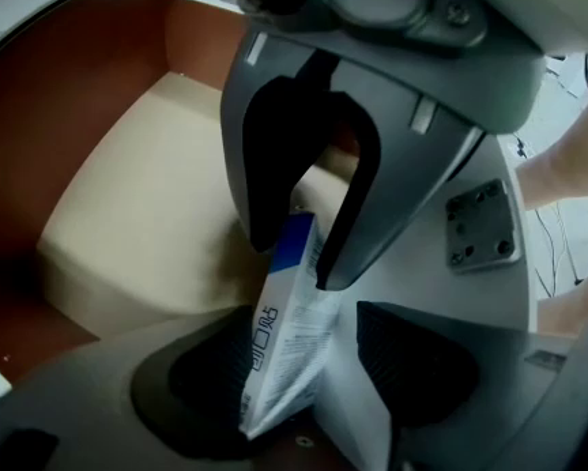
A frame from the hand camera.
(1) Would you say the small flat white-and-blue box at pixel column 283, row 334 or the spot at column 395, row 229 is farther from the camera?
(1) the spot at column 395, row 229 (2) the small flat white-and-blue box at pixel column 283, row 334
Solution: (2) the small flat white-and-blue box at pixel column 283, row 334
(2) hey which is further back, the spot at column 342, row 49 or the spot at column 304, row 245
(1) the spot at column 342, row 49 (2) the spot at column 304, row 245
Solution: (2) the spot at column 304, row 245
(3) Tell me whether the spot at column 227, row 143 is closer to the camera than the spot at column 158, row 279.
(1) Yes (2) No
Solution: (1) Yes
